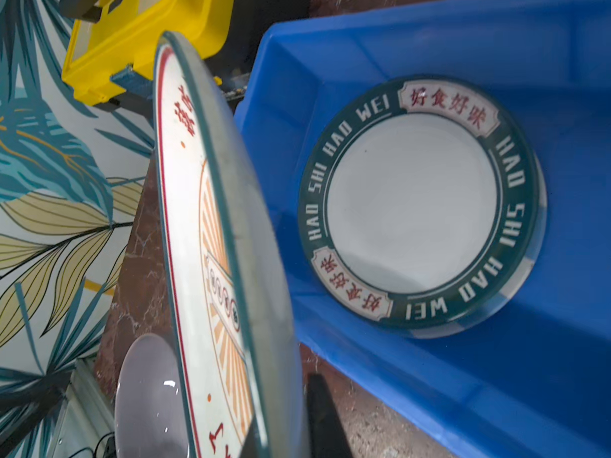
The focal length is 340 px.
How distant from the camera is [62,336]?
67.7 cm

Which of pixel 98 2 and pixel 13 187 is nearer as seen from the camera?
pixel 98 2

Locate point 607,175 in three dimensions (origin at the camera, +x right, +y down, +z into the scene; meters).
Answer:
(0.205, -0.035, 0.236)

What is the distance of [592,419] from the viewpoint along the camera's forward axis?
229 millimetres

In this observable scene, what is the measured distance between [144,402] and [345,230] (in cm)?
30.0

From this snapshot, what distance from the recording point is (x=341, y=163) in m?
0.337

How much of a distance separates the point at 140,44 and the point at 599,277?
0.450 m

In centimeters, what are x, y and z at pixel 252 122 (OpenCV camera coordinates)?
(-5.6, -10.4, 34.3)

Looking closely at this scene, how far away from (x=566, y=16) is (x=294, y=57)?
242mm

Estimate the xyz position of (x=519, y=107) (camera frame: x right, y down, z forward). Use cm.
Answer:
(17.0, -9.2, 27.0)

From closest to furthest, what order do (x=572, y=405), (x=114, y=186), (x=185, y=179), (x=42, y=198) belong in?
(x=185, y=179) < (x=572, y=405) < (x=42, y=198) < (x=114, y=186)

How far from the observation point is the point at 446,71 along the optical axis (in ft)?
0.928

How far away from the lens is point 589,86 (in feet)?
0.795

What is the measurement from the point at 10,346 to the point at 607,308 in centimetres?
83.7

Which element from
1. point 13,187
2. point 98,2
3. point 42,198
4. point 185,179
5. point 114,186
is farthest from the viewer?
point 114,186

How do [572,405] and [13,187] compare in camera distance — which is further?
[13,187]

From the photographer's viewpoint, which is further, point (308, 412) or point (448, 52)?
point (448, 52)

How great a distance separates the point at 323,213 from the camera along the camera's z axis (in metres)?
0.341

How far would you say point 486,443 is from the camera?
0.187 metres

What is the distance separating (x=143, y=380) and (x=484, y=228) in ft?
1.269

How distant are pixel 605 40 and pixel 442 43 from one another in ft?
0.305

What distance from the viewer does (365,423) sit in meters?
0.323

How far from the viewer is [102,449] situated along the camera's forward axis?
23.24 inches
